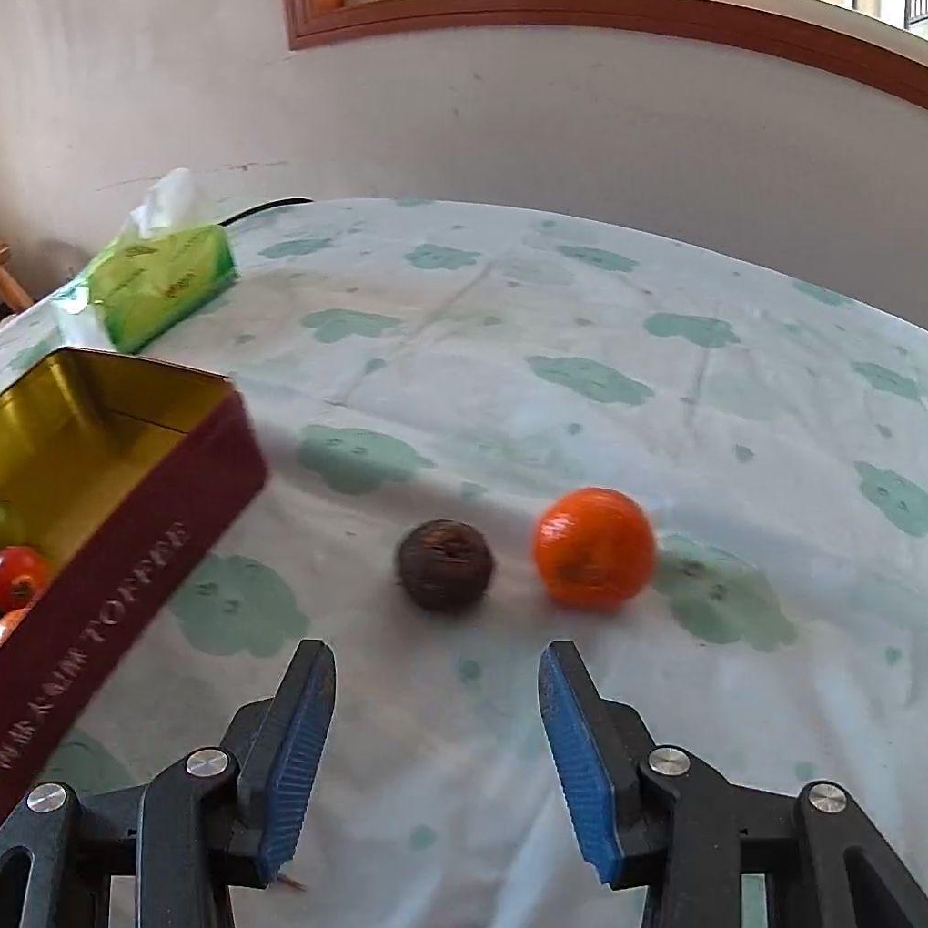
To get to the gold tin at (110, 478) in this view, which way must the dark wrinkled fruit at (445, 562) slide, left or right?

left

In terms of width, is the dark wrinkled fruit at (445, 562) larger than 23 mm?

yes

